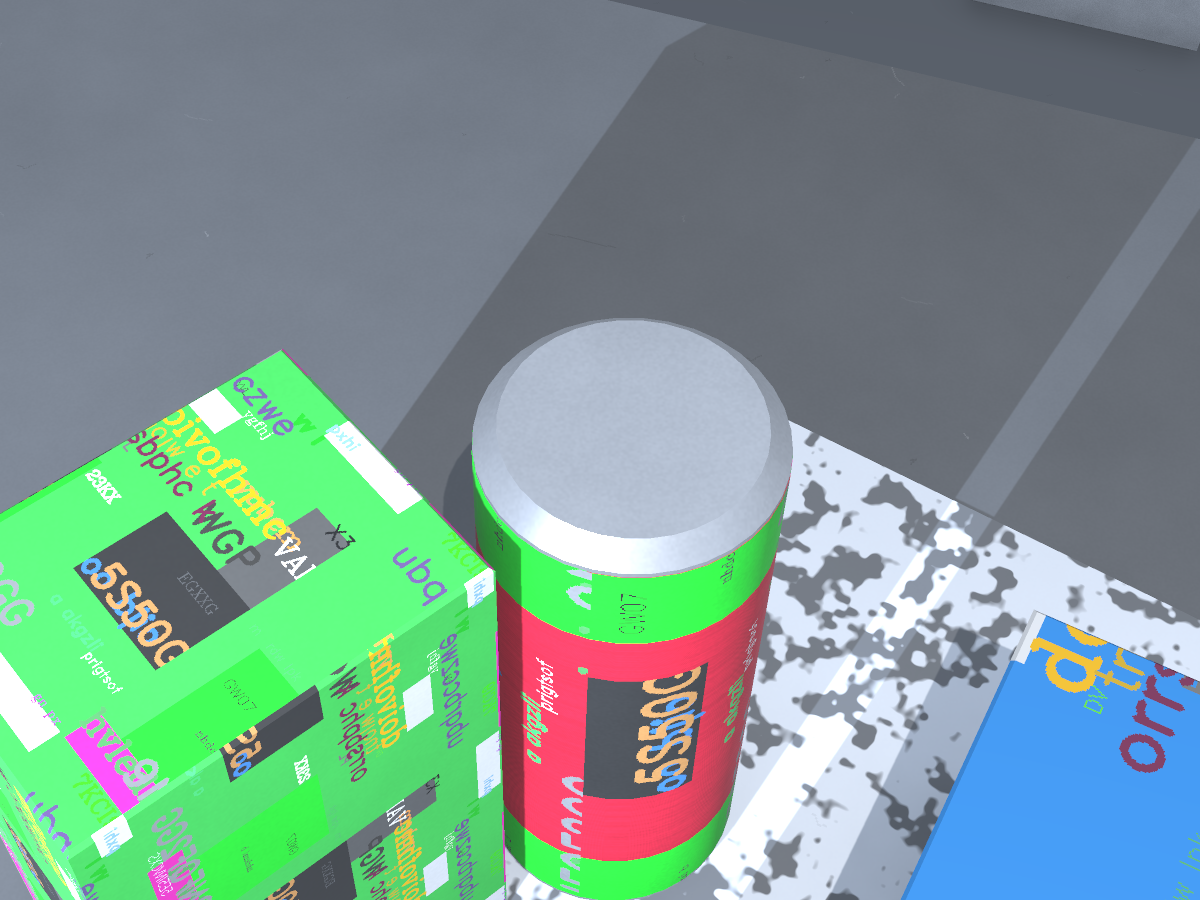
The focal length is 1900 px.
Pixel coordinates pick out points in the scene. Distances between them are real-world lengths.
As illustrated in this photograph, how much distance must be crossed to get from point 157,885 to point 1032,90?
141.2 centimetres

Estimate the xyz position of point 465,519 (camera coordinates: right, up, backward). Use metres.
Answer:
(-0.033, -0.017, -0.461)

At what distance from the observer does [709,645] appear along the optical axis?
322mm

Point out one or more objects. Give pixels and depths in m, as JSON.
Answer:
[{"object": "can", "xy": [626, 592], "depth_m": 0.301}]

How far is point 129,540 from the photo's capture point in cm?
29.8

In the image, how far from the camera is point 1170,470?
476mm

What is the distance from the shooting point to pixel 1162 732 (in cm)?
34.6

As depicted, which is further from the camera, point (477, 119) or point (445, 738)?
point (477, 119)

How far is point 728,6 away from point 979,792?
137.5 cm

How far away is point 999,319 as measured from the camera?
50.4 cm

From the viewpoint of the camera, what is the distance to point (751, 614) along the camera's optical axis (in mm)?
327

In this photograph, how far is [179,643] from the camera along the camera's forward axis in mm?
287

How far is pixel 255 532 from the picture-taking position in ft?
0.984

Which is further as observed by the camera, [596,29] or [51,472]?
[596,29]

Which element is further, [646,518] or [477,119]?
[477,119]

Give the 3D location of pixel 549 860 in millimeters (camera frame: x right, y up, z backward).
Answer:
(-10, -84, -389)

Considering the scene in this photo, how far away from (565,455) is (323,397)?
0.043 meters

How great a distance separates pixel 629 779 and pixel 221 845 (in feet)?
0.284
